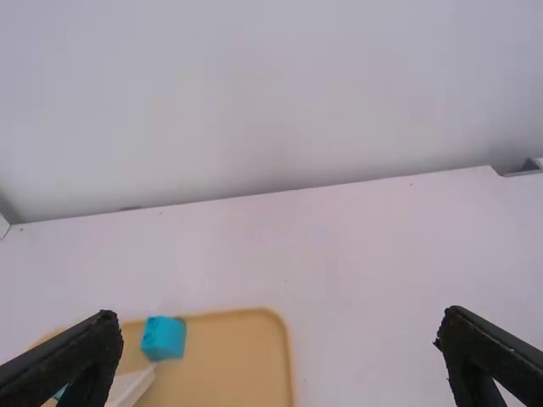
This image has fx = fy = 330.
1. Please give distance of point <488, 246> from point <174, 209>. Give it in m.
0.416
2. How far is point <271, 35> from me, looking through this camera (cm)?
37.3
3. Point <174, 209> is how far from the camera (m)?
0.493
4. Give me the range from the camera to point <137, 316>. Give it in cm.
36.4
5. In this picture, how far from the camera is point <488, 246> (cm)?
38.1
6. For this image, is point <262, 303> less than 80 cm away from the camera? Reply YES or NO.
YES
